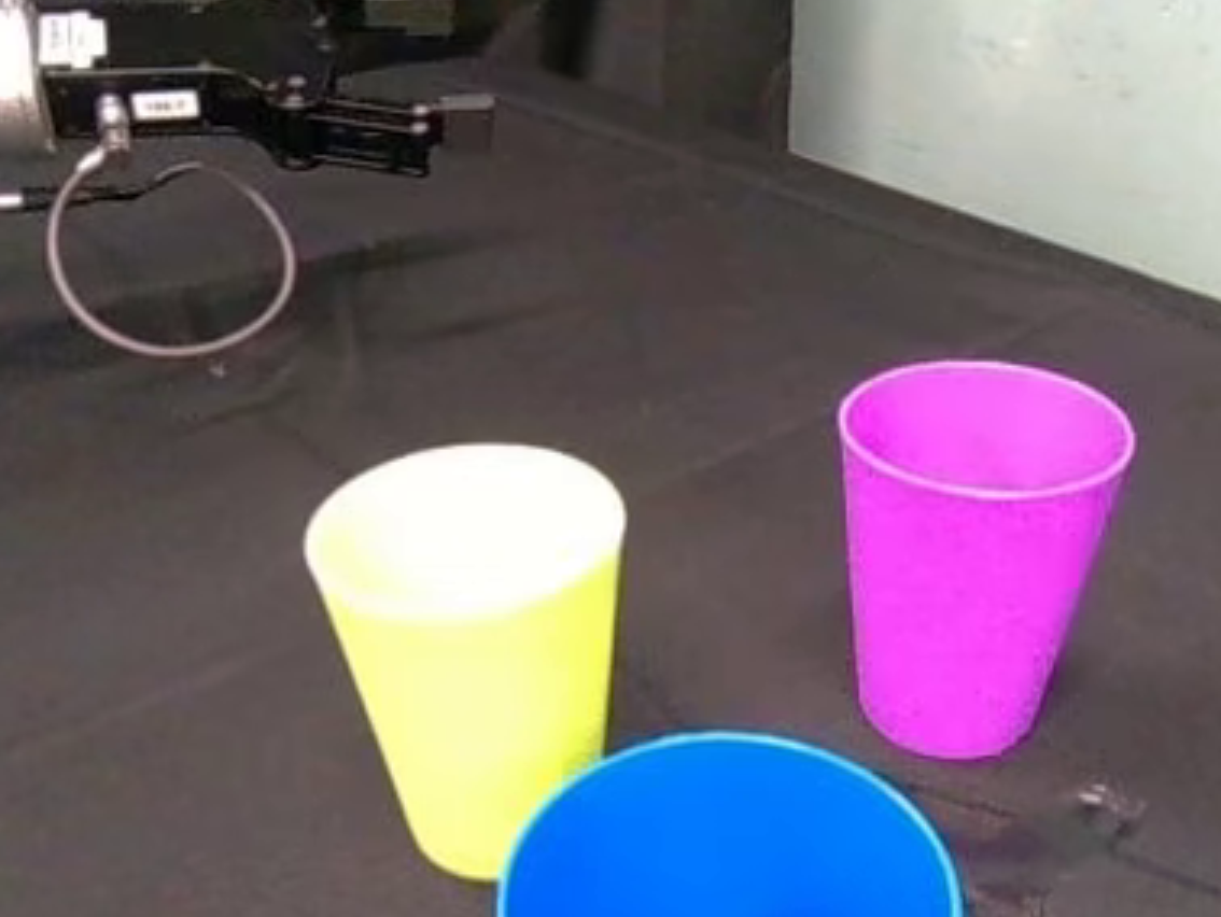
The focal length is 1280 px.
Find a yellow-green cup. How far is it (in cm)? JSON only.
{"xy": [473, 647], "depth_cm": 23.3}
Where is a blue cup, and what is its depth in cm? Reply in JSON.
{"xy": [731, 879], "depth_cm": 21.4}
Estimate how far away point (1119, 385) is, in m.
0.467
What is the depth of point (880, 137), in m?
1.008
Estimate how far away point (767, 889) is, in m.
0.214
